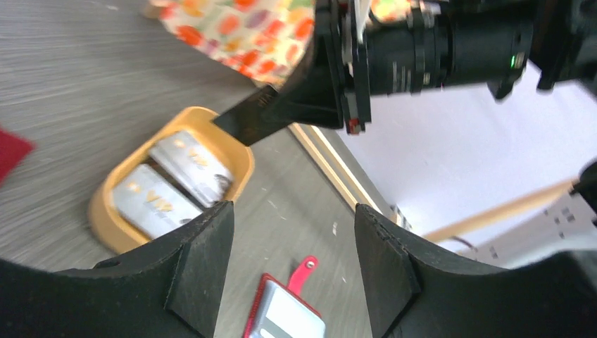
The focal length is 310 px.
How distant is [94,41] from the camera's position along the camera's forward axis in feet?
1.106

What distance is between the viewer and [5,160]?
21.7cm

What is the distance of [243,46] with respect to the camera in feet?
1.243

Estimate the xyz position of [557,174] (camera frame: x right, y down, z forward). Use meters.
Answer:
(0.577, 0.007, 0.668)

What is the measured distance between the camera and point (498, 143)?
680 millimetres

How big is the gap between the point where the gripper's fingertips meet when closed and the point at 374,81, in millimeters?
127

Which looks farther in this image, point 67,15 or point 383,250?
point 67,15

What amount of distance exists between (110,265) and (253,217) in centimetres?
32.8

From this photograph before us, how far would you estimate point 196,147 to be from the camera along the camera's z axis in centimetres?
35.9

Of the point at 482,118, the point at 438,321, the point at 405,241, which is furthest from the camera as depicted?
the point at 482,118

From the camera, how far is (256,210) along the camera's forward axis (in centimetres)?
40.6

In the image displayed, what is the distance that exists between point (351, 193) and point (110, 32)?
0.467 meters

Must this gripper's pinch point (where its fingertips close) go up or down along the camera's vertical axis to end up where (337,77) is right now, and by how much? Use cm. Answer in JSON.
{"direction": "up", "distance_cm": 8.5}

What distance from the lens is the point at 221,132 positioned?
0.385 meters

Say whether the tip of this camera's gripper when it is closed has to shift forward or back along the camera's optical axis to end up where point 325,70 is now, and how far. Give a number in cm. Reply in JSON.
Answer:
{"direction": "forward", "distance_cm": 7.9}

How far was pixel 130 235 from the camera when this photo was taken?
0.232m

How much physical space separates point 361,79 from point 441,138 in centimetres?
58.1

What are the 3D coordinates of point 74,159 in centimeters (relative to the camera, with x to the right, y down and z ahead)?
(-19.5, -1.0, 26.3)

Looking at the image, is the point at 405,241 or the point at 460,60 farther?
the point at 460,60

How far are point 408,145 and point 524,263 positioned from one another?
389 millimetres

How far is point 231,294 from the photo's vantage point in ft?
1.034

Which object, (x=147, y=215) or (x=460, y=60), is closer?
(x=460, y=60)

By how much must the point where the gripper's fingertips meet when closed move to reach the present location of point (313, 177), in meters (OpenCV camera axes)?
(0.031, -0.005, 0.414)

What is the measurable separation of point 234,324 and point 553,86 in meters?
0.330

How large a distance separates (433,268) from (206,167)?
32.0 cm

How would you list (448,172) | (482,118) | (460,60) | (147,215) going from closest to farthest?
(460,60)
(147,215)
(482,118)
(448,172)

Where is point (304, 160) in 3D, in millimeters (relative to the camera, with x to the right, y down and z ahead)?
(11, -19, 567)
